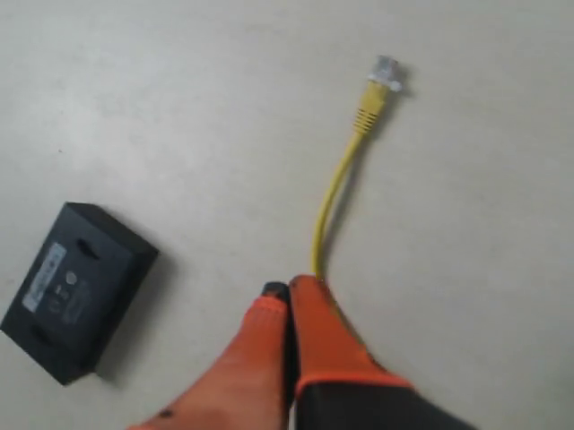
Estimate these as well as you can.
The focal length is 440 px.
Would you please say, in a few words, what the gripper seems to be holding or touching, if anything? Apparently a yellow cable
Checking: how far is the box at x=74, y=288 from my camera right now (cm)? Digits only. 24.0
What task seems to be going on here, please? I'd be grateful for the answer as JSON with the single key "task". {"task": "apparently picking up or handling a network cable, perhaps to plug it into something"}
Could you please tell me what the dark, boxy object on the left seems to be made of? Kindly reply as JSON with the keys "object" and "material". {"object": "dark boxy object", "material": "plastic"}
